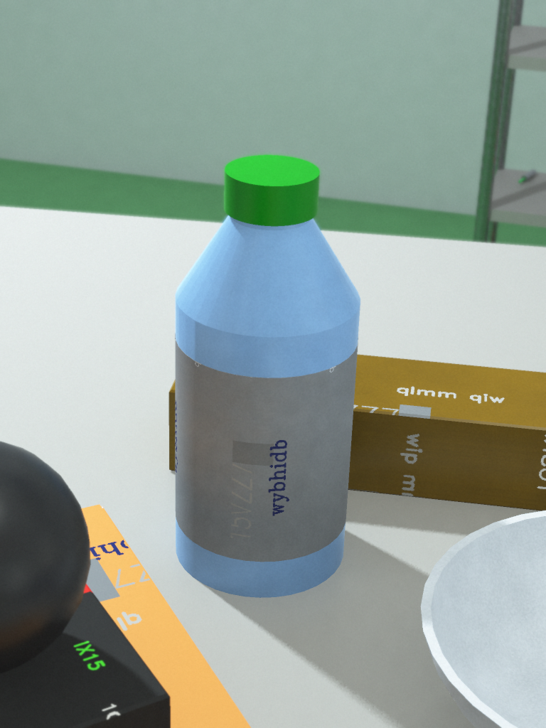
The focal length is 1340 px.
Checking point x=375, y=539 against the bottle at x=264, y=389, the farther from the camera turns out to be point x=375, y=539.
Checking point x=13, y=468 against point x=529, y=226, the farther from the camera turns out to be point x=529, y=226.
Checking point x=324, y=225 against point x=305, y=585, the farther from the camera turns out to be point x=324, y=225.
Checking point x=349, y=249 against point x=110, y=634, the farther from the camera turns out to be point x=349, y=249.
